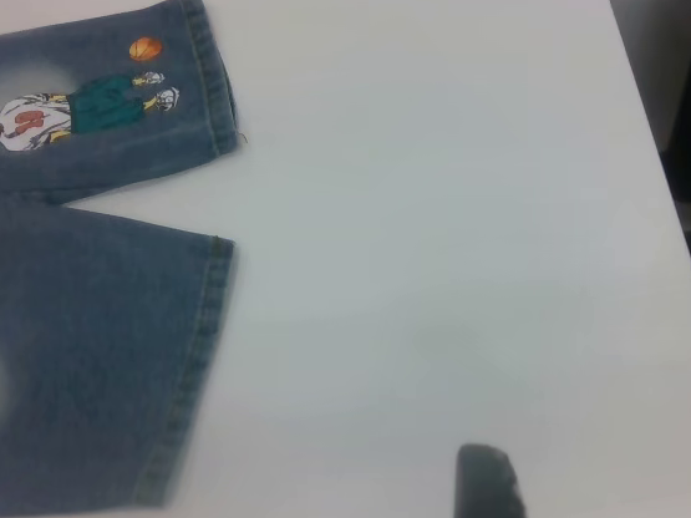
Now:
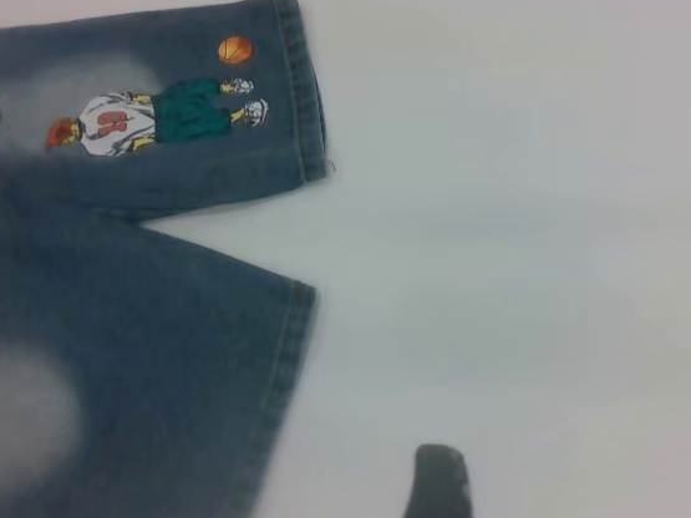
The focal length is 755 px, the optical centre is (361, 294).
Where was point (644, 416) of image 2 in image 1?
[549, 316]
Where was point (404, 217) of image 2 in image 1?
[314, 173]
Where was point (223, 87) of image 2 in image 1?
[135, 81]
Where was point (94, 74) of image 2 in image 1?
[9, 81]
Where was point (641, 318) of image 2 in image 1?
[539, 233]
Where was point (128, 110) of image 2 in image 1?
[44, 108]
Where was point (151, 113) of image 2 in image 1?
[66, 110]
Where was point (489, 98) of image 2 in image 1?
[386, 66]
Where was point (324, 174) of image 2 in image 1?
[235, 145]
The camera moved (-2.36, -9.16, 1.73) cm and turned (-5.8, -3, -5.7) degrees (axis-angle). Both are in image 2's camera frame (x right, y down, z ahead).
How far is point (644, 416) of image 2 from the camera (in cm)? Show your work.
In image 1: (549, 316)
Lens distortion: small
Corrected for the turn = (549, 316) rotated by (5.8, 3, 5.7) degrees = (592, 260)
Parallax in y = 260 - 416 = -156 px
Pixels from centre = 260 - 294 = -34 px
Depth = (focal length · move down - pixels from centre · move ahead) / parallax = (755 · (-9.16) - (-34) · 1.73) / (-156) = (-6915.8 - (-58.82)) / (-156) = -6856.98 / (-156) = 44.0 cm
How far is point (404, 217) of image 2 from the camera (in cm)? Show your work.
In image 1: (314, 173)
Lens distortion: small
Corrected for the turn = (314, 173) rotated by (5.8, 3, 5.7) degrees = (369, 91)
Parallax in y = 91 - 217 = -126 px
Pixels from centre = 91 - 294 = -203 px
Depth = (focal length · move down - pixels from centre · move ahead) / parallax = (755 · (-9.16) - (-203) · 1.73) / (-126) = (-6915.8 - (-351.19)) / (-126) = -6564.61 / (-126) = 52.1 cm
